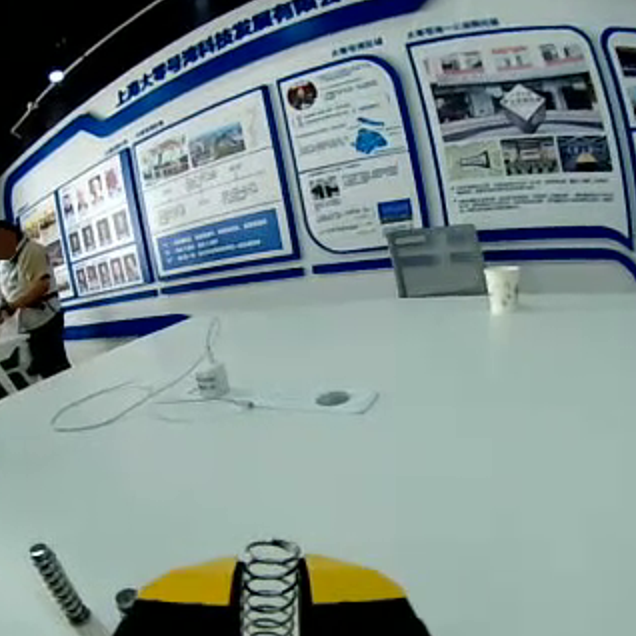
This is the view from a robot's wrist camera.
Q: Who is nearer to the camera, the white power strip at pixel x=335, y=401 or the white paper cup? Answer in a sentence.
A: In the depth comparison of the white power strip at pixel x=335, y=401 and the white paper cup, the closer one is the white power strip.
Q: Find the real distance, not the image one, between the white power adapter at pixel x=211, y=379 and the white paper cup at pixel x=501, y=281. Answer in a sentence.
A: The Euclidean distance from the white power adapter at pixel x=211, y=379 to the white paper cup at pixel x=501, y=281 measures 21.4 inches.
